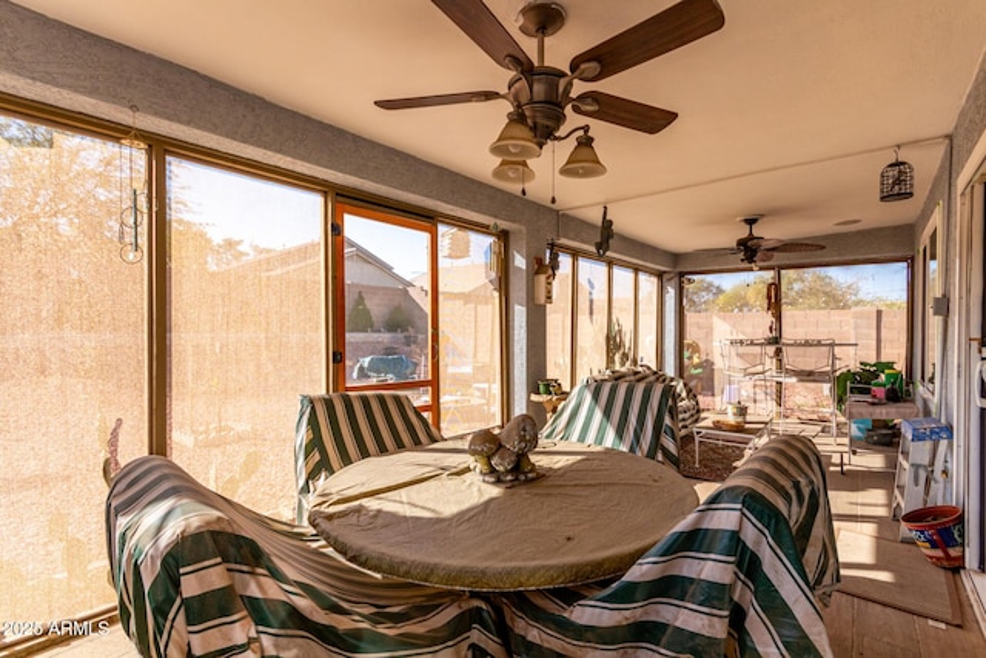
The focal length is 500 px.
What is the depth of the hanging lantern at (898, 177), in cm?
311.9
